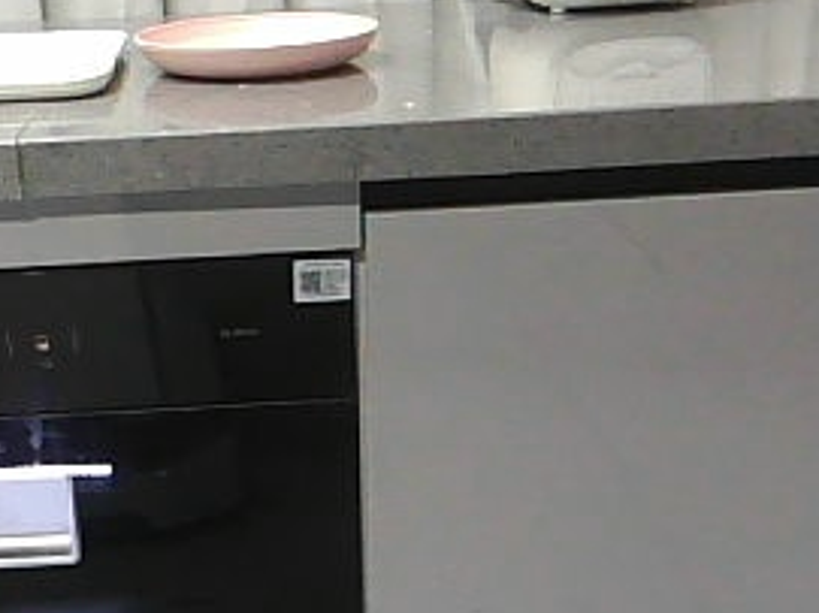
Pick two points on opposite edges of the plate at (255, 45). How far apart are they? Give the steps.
Physical size: about 17.5 cm
Edge pixels: (143, 52), (370, 39)
Size in the image = sqrt((370 - 143)^2 + (52 - 39)^2) = 227 px
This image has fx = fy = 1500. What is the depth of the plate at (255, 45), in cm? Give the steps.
Depth = focal length * physical size / size in the image = 1500 * 17.5 / 227 = 115.6 cm
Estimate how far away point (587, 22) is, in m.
1.348
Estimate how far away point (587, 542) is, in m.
1.130
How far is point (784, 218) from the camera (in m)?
1.028
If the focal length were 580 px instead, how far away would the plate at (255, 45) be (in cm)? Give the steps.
Depth = focal length * physical size / size in the image = 580 * 17.5 / 227 = 44.7 cm
